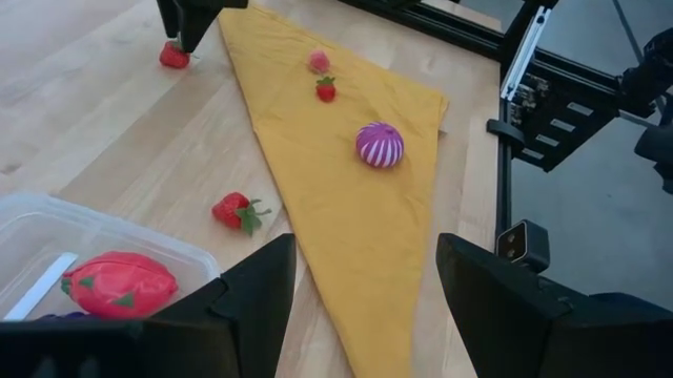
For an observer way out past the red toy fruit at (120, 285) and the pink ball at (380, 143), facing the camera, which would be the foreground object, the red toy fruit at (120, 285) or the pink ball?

the pink ball

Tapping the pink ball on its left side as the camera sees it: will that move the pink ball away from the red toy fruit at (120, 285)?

yes

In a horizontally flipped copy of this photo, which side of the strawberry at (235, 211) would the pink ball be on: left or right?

left

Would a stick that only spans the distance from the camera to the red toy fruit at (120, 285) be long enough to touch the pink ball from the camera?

no

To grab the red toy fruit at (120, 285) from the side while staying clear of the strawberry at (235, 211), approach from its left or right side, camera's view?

left

